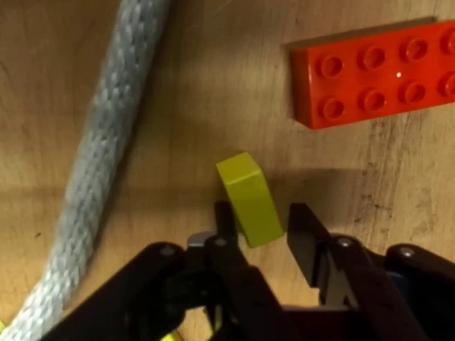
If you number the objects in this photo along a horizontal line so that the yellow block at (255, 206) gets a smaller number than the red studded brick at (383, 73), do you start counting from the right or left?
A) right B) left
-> B) left
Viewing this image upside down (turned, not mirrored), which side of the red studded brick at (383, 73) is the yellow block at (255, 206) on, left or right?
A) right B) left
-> A) right
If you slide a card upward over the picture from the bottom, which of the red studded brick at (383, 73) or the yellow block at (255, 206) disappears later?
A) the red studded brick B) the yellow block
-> A) the red studded brick
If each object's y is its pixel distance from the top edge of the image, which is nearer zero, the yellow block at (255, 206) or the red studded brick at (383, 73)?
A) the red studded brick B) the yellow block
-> A) the red studded brick
